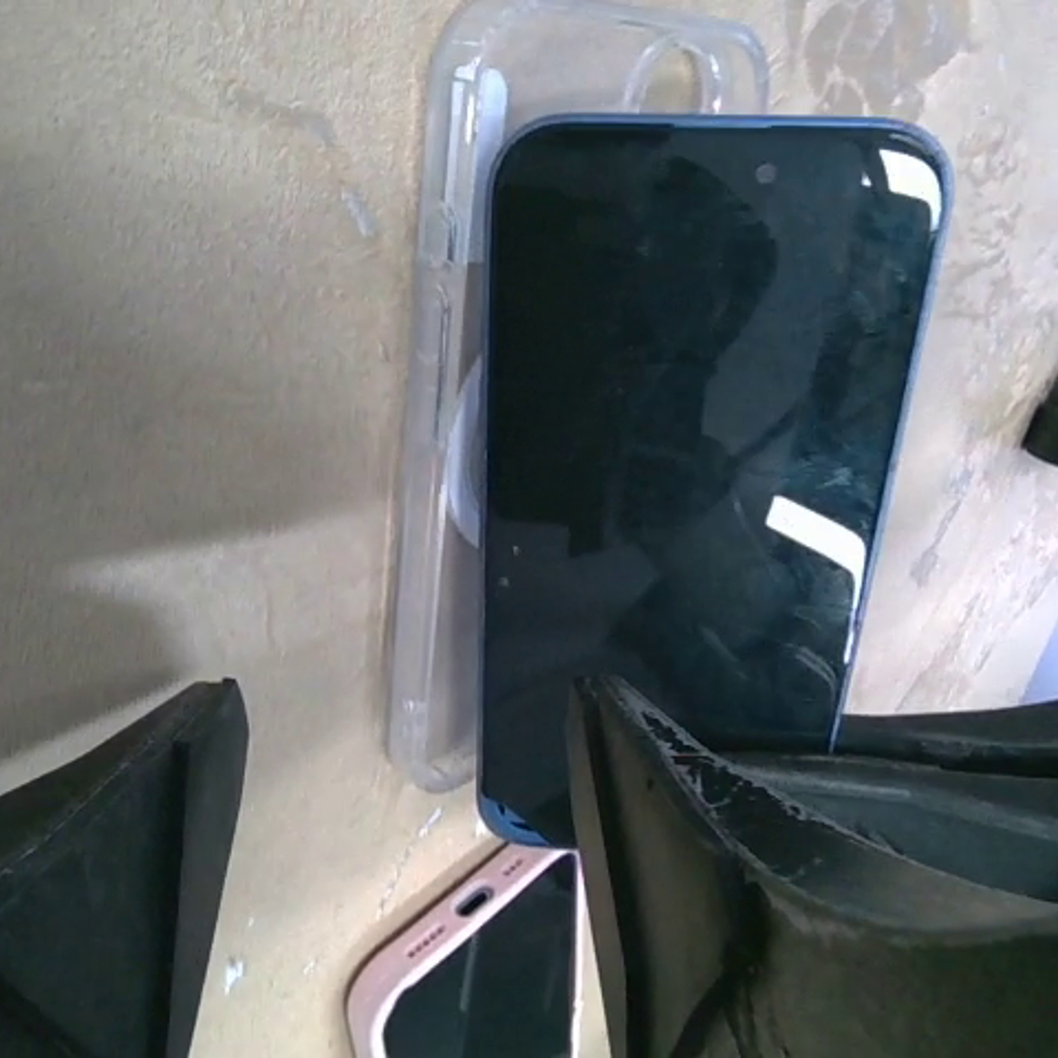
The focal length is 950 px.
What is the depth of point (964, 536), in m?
0.437
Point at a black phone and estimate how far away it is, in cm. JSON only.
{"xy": [715, 243], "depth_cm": 14.9}
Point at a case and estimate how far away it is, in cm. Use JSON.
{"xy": [532, 56], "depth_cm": 15.4}
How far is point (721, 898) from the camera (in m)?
0.074
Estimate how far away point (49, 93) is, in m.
0.108
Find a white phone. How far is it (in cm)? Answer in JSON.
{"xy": [461, 992], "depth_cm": 24.0}
